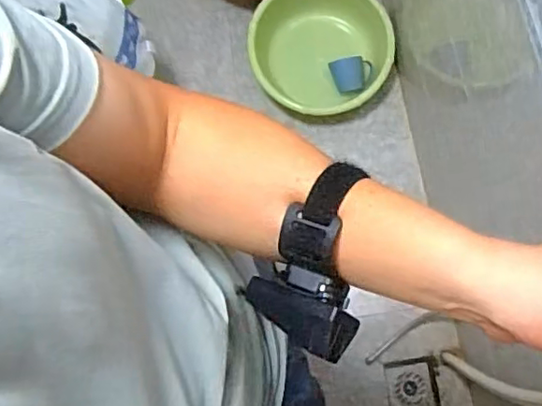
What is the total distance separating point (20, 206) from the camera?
245mm

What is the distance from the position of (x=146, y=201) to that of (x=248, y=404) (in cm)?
17.2

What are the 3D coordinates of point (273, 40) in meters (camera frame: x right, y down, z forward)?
(0.012, -0.429, 1.468)

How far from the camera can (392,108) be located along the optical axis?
1.441m

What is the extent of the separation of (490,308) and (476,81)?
1.157 m

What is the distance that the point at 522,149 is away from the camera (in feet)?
4.395

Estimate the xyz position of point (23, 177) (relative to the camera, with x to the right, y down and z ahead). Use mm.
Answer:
(-97, -13, 249)

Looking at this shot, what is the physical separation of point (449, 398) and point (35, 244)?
119.0cm

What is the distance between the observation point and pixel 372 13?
1.365 m

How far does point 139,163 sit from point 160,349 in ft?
0.337

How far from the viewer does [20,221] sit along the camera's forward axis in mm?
244

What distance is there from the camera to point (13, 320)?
0.787 feet

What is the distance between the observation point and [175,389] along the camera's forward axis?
35.3 cm

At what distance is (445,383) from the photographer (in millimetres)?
1274

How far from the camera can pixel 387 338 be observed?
132.0 cm

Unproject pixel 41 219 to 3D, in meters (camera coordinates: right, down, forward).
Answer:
(-0.091, 0.004, 0.253)
